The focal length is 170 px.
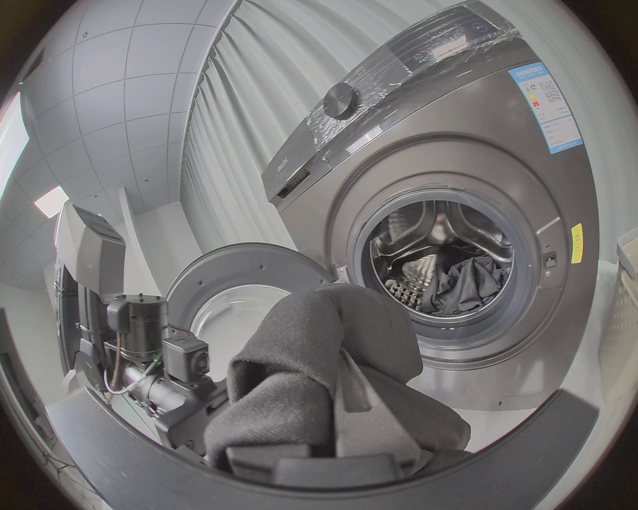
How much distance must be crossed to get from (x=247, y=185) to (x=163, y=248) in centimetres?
301.5

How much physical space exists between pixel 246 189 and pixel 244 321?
131.1 cm

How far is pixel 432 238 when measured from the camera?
0.475 metres

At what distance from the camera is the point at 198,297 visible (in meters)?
0.294

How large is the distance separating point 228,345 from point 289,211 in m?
0.329

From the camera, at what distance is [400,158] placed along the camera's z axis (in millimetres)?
213

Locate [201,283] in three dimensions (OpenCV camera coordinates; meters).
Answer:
(-0.232, 0.056, 0.296)

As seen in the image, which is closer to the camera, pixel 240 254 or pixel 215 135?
pixel 240 254

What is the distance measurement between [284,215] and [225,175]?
151.1 cm

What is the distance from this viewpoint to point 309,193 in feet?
1.122

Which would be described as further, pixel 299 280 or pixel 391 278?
pixel 391 278

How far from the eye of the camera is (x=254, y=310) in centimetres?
32.7

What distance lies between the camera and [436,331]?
319mm

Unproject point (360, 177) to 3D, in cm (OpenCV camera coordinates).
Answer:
(6.8, -12.8, 26.5)

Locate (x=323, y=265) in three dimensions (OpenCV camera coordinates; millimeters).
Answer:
(10, 26, 413)

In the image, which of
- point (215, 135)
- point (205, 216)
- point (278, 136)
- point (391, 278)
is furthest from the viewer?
point (205, 216)

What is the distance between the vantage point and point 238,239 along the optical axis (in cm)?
179.9

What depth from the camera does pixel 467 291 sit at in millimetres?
310

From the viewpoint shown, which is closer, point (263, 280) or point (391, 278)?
point (263, 280)

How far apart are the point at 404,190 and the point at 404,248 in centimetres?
37.9

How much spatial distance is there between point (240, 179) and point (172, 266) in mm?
2895

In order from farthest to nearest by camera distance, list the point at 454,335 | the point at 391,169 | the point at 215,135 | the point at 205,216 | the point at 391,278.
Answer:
the point at 205,216, the point at 215,135, the point at 391,278, the point at 454,335, the point at 391,169

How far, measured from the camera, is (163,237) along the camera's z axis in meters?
2.829
